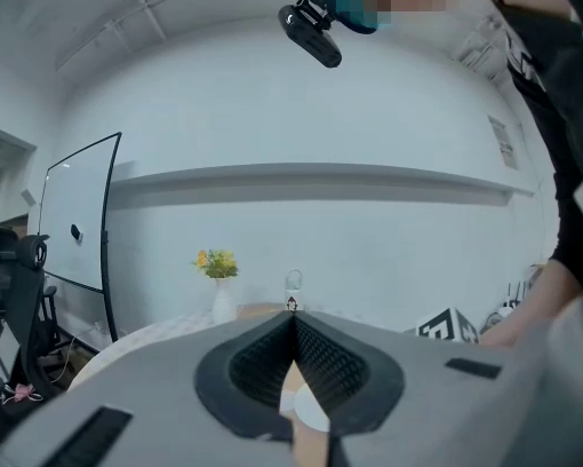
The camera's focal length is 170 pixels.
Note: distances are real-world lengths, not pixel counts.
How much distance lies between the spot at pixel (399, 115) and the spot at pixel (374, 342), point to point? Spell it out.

One hundred twenty-five centimetres

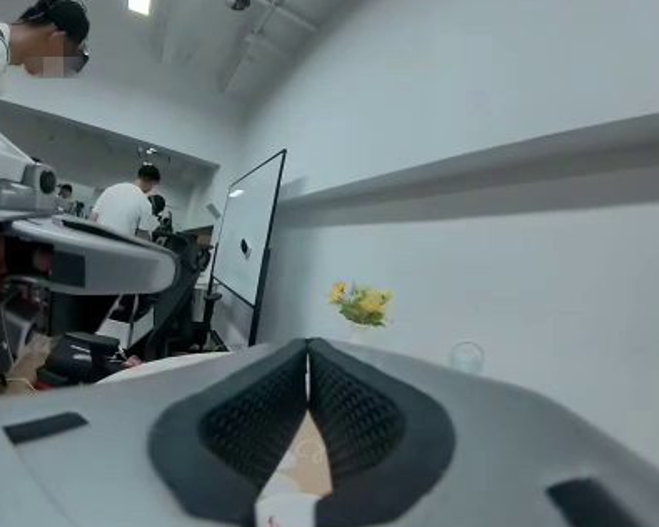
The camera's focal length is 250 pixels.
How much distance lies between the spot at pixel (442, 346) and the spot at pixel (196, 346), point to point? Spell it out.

One hundred sixty-six centimetres

